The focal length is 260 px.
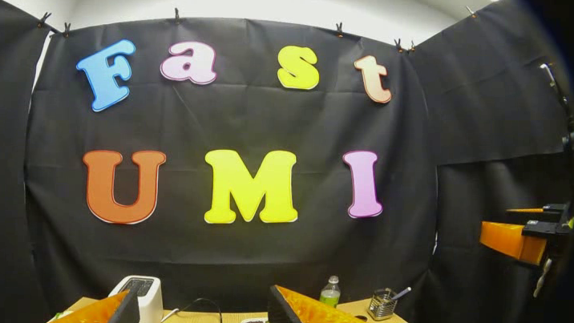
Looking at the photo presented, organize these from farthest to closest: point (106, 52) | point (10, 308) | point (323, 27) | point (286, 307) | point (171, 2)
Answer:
point (323, 27)
point (171, 2)
point (106, 52)
point (10, 308)
point (286, 307)

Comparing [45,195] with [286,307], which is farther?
[45,195]

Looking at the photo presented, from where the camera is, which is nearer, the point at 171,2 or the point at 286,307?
the point at 286,307

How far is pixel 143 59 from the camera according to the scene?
2.727 ft

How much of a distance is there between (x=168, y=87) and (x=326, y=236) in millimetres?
859

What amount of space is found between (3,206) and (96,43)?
0.861 meters

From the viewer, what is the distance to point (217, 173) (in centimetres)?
84.7

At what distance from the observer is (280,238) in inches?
34.59

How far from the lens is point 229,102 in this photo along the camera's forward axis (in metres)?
0.906

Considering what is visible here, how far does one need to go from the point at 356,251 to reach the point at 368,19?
1431 mm

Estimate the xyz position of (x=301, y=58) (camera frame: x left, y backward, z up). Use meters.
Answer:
(-0.094, -1.052, 0.510)

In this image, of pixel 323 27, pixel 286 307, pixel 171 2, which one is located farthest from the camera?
pixel 323 27

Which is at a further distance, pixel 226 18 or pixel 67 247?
pixel 226 18

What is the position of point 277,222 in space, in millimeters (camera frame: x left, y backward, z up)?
(26, -886, -242)

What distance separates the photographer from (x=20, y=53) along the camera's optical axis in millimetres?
497

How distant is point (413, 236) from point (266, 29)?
1.186m

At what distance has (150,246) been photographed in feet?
2.389

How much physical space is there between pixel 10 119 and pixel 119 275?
0.788m

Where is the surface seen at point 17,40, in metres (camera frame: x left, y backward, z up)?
(0.972, -0.461, 0.617)

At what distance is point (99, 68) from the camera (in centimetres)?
76.8

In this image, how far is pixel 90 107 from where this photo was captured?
735 mm

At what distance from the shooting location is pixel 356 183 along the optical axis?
97.7 centimetres

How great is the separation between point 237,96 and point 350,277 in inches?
35.49
